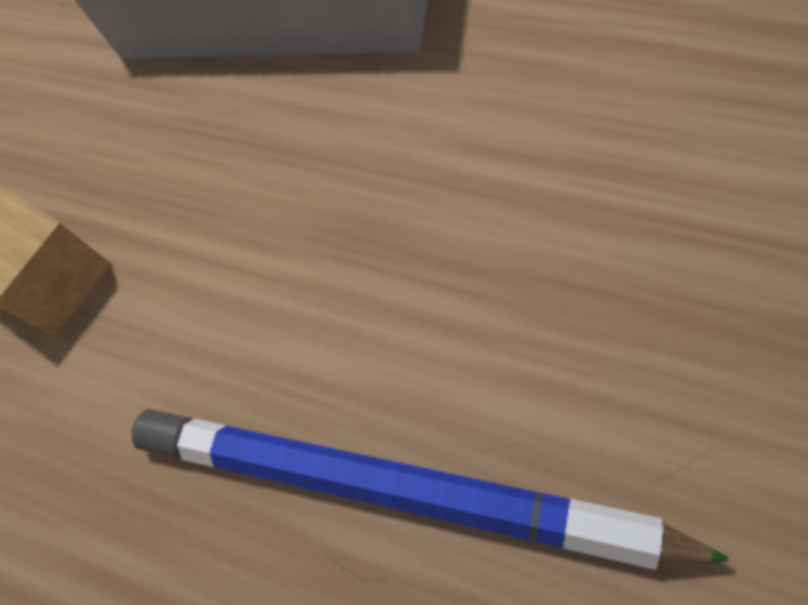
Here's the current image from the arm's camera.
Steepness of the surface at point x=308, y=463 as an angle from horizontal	1°
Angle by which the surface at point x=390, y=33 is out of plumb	0°
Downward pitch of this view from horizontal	66°
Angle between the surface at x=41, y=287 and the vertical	0°
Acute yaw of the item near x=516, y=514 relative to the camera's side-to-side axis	13°
